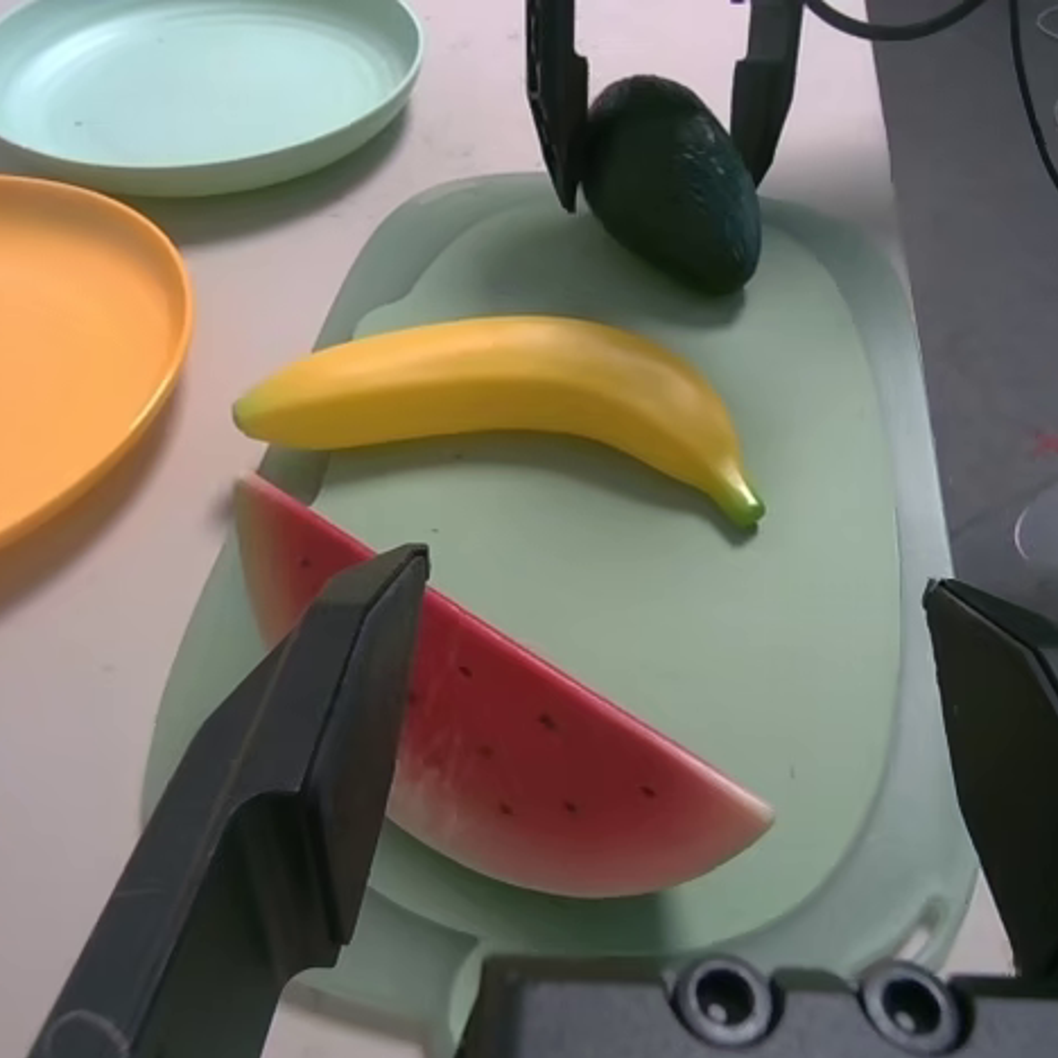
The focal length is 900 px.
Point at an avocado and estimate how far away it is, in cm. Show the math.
Position in the image: (665, 179)
Edge pixels: (598, 98), (748, 279)
Size in the image = √((748 − 598)² + (279 − 98)²) = 235 px
Real size ≈ 9.0 cm
Depth = focal length × real size / size in the image = 900 × 9.0 / 235 = 34.5 cm
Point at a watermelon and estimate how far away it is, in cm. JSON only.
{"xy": [525, 778], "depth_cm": 17.3}
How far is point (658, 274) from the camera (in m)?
0.342
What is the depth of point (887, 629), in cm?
24.5
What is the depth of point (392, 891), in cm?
19.8
